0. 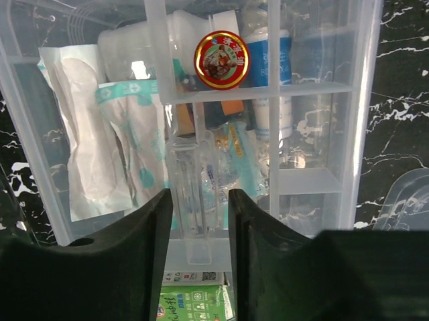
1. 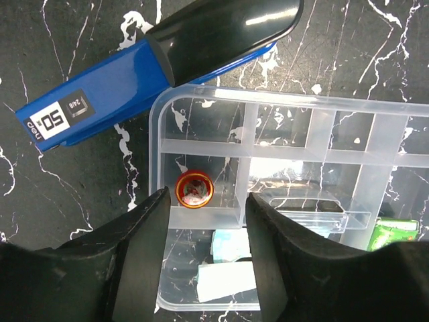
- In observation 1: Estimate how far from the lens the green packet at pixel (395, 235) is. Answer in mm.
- 186 millimeters
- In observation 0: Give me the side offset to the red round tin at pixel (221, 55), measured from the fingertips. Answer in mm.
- Right by 11 millimeters
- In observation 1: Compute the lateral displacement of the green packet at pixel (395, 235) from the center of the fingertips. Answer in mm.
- Right by 135 millimeters
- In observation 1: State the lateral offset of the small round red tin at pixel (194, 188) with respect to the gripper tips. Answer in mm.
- Left by 9 millimeters
